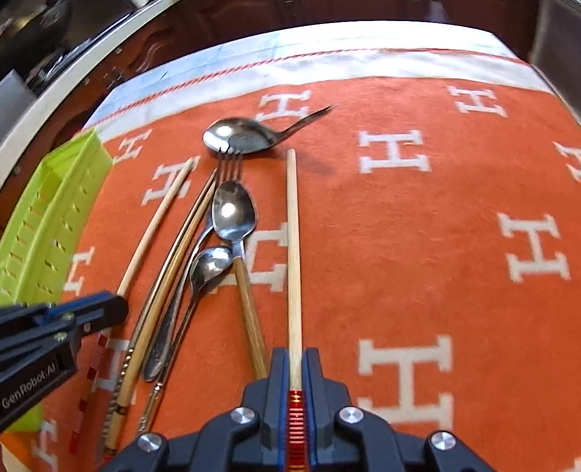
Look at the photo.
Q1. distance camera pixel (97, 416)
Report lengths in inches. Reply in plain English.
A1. 5.6 inches or so.

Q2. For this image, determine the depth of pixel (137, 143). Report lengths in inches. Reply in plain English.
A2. Maybe 11.4 inches.

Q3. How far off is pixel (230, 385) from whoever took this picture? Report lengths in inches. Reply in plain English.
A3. The depth is 5.4 inches.

